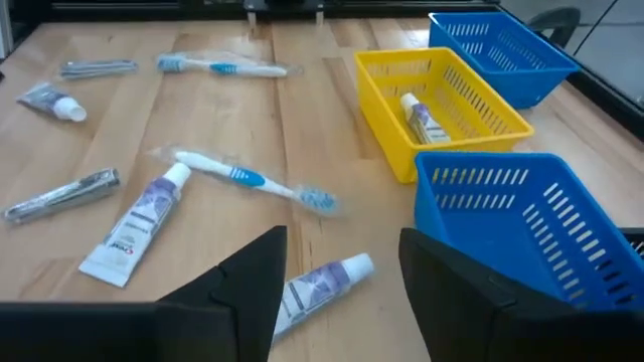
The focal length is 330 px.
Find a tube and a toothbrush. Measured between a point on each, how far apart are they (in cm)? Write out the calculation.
Tube: at (108, 264), depth: about 22.3 cm
Toothbrush: at (314, 199), depth: about 25.4 cm
Difference in the image plane: about 14.8 cm
Depth difference = 25.4 - 22.3 = 3.1 cm
Straight-line distance = sqrt(difference in the image plane^2 + depth difference^2) = sqrt(14.8^2 + 3.1^2) = 15.1 cm
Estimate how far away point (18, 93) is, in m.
0.360
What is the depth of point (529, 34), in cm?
39.8
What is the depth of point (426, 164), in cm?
24.0
